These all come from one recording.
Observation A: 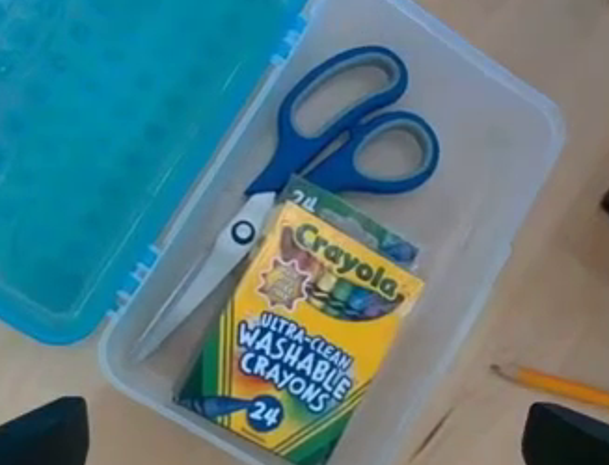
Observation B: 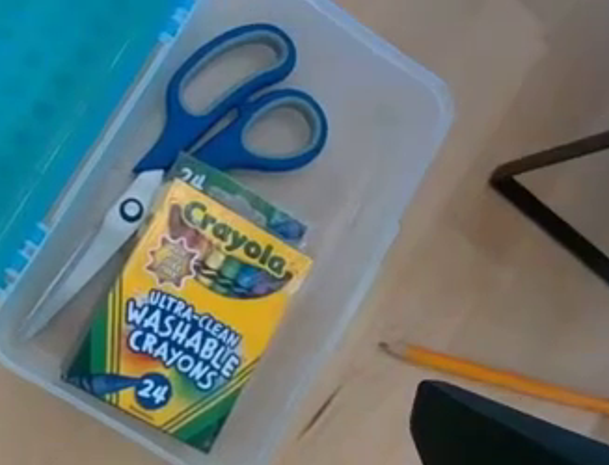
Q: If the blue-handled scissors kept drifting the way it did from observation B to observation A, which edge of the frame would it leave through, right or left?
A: right
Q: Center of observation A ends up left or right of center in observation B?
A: left
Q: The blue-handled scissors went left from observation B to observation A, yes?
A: no
